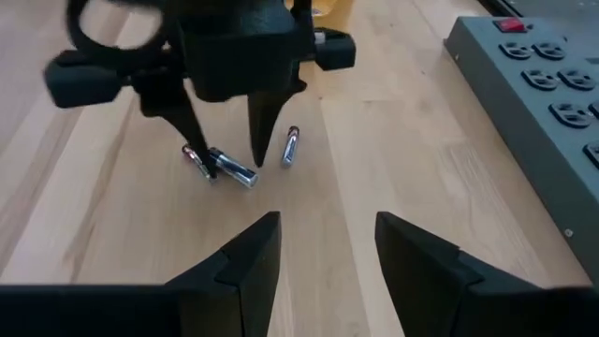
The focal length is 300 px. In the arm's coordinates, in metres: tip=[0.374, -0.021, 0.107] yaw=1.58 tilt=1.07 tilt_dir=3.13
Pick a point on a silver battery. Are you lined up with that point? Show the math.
Silver battery: pixel (287, 158)
Where the gripper would land if it went straight down: (312, 312)
Offset right in the image ~ -0.019 m
Offset up in the image ~ 0.119 m
Image right, in the arm's axes = (cos(yaw), sin(yaw)) = (cos(1.58), sin(1.58)) = (-0.009, 1.000)
Image up, in the arm's axes = (-sin(yaw), cos(yaw)) = (-1.000, -0.009)
Move = offset right * image right + offset up * image up = -0.019 * (-0.009, 1.000) + 0.119 * (-1.000, -0.009) = (-0.119, -0.020) m
Target = tip + move = (0.374, -0.021) + (-0.119, -0.020) = (0.255, -0.041) m
Distance to move = sqrt((-0.119)**2 + (-0.020)**2) = 0.121 m
Lined up (within 0.02 m)? 0.121 >= 0.02, so no
